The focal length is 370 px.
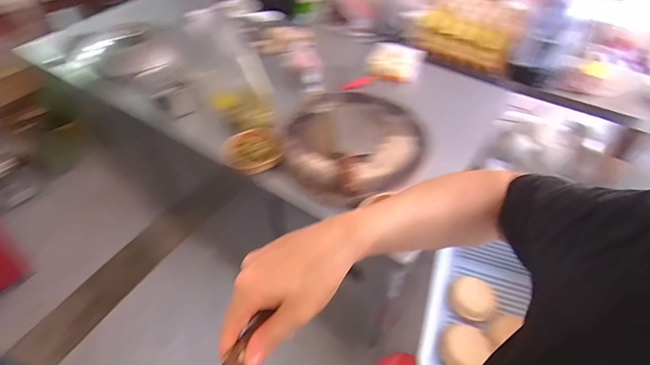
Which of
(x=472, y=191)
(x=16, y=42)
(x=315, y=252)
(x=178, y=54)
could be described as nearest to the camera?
(x=315, y=252)

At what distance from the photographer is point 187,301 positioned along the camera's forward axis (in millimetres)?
1436

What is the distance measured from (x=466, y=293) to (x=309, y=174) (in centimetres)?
52.7

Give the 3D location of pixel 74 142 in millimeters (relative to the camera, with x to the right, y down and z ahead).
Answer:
(-1066, -172, 1587)

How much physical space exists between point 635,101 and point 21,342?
223.2 cm

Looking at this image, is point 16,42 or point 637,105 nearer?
point 637,105

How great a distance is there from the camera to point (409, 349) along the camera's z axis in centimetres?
120.6

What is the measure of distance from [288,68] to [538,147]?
37.19 inches

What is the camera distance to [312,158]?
0.799 metres

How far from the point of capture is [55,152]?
5.289 ft

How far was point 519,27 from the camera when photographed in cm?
120.8

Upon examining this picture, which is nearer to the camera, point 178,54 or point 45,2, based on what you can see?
point 178,54

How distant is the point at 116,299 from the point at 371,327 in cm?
98.7

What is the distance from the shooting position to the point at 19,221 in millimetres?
1422

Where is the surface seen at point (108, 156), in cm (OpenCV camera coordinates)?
(-85.4, -10.3, 147.2)

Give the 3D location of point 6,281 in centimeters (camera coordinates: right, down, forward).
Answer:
(-118.4, 36.7, 138.3)

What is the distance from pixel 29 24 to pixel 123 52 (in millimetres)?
1016

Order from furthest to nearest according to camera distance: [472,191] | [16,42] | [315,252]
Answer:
[16,42], [472,191], [315,252]

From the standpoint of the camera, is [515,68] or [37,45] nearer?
[515,68]

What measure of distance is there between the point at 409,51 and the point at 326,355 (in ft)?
3.599

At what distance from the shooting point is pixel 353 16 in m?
1.361

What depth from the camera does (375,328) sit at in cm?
124.5

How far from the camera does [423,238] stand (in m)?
0.317
